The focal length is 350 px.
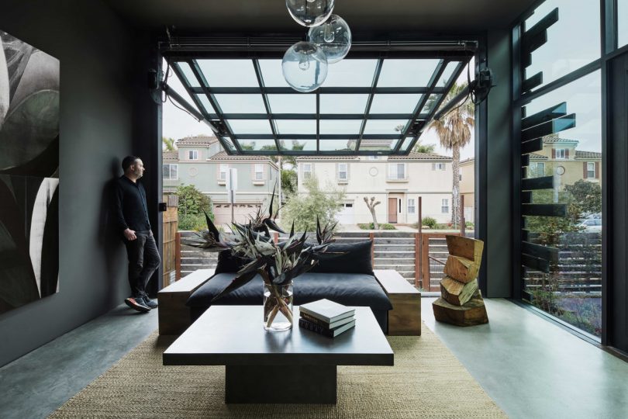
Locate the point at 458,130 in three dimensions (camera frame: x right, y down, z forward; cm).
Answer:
(443, -241, 1062)

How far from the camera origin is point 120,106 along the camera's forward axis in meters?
3.57

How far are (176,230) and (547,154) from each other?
4446mm

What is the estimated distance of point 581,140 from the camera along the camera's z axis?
290cm

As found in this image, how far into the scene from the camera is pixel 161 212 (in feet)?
12.8

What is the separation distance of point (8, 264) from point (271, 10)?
3029 millimetres

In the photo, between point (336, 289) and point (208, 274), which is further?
point (208, 274)

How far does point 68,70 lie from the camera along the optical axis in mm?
2820

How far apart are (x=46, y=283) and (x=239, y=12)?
2931mm

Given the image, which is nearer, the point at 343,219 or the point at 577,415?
the point at 577,415

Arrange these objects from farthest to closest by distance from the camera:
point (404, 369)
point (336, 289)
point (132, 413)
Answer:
point (336, 289), point (404, 369), point (132, 413)

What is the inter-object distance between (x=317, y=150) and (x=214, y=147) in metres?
8.05

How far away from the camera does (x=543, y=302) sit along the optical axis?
3332 millimetres

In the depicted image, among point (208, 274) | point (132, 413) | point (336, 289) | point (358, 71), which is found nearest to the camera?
point (132, 413)

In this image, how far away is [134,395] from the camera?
1843 millimetres

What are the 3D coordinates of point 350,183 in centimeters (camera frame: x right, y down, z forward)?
(115, -83, 1109)

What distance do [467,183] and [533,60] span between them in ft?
26.7

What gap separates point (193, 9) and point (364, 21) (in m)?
1.73

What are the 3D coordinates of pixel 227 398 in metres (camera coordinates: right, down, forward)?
(-0.44, 0.96, 1.76)

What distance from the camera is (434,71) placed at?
12.5 ft

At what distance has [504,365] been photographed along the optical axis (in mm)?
2229

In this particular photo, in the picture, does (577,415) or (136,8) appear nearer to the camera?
(577,415)

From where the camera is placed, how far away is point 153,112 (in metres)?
3.87
